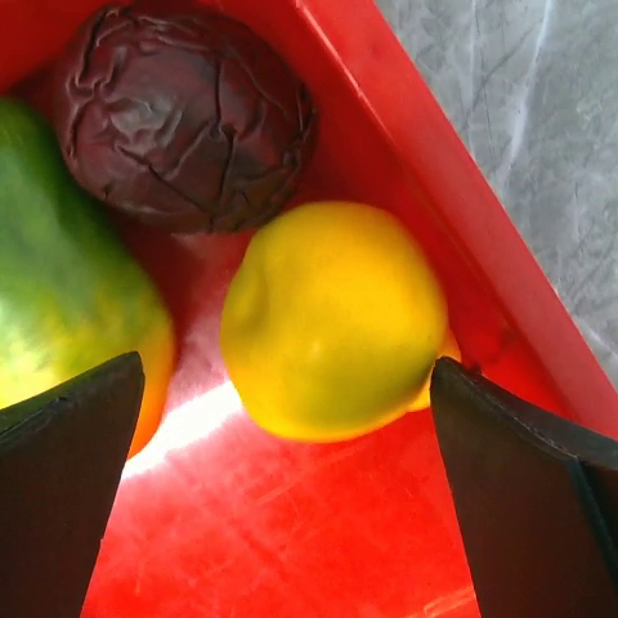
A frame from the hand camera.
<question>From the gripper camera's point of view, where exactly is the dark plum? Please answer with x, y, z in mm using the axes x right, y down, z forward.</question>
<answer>(-27, -43, 119)</answer>
